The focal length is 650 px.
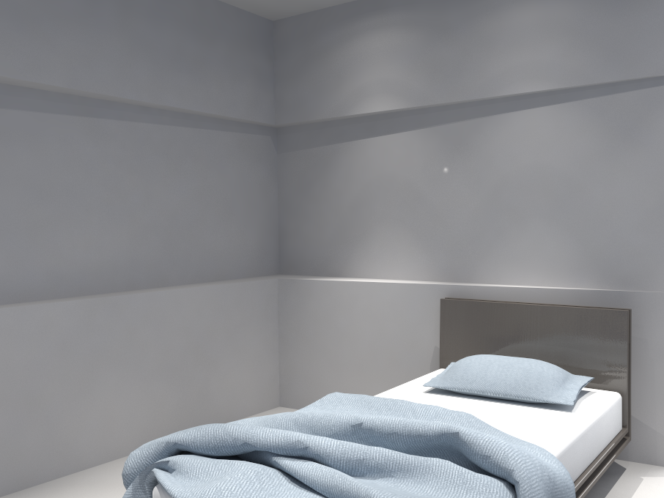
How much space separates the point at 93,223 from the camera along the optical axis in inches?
142

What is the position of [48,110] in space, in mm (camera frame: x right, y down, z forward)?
(-1489, -730, 3391)

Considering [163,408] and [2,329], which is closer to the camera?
[2,329]

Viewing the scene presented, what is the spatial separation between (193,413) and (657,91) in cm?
316

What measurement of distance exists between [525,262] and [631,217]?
62 centimetres

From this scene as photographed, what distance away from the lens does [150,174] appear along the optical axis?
12.9 ft

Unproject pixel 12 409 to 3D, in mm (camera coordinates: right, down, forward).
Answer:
(-1540, 773, 3136)

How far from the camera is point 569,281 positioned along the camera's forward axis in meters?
3.62

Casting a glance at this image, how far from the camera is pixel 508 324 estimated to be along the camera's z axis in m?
3.60

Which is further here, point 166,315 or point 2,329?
point 166,315

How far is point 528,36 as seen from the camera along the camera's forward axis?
364 cm

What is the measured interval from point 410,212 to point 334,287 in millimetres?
705

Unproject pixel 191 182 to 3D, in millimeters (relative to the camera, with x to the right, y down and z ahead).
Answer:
(-907, -429, 4186)

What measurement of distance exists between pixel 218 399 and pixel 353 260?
128 cm

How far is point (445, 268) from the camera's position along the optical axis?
407cm

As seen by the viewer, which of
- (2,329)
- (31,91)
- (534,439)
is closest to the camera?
(534,439)

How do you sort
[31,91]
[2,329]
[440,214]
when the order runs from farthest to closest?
[440,214] → [31,91] → [2,329]

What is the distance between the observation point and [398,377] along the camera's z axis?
410cm

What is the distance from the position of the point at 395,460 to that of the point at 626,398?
1.72 meters

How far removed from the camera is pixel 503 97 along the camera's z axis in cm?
379

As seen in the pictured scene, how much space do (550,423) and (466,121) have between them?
75.9 inches

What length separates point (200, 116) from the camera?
13.9ft

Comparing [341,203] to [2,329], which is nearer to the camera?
[2,329]
